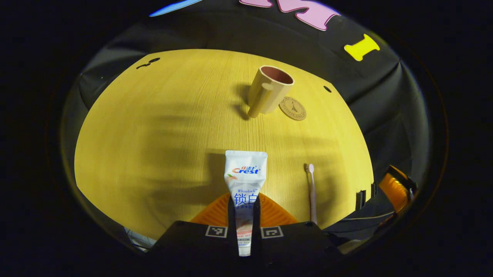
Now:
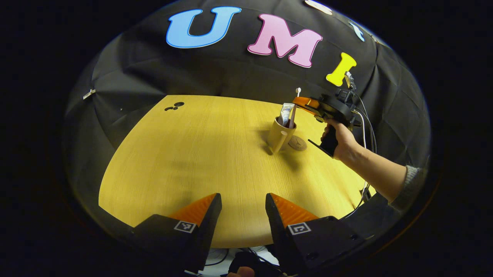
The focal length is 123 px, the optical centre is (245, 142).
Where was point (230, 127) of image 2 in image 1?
[200, 81]
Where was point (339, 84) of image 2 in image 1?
[359, 59]
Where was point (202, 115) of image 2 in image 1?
[173, 69]
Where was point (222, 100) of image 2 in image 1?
[206, 53]
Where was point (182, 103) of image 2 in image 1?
[158, 58]
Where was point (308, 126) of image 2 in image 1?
[311, 91]
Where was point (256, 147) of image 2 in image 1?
[225, 108]
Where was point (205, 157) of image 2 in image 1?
[153, 120]
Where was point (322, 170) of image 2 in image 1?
[320, 155]
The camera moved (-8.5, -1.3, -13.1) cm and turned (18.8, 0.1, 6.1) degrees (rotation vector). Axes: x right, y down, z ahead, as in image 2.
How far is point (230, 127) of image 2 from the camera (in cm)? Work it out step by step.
In image 1: (200, 81)
Lens distortion: too large to triangulate
Depth ≈ 47.7 cm
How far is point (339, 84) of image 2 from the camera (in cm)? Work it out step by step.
In image 1: (359, 59)
Lens distortion: too large to triangulate
Depth ≈ 54.6 cm
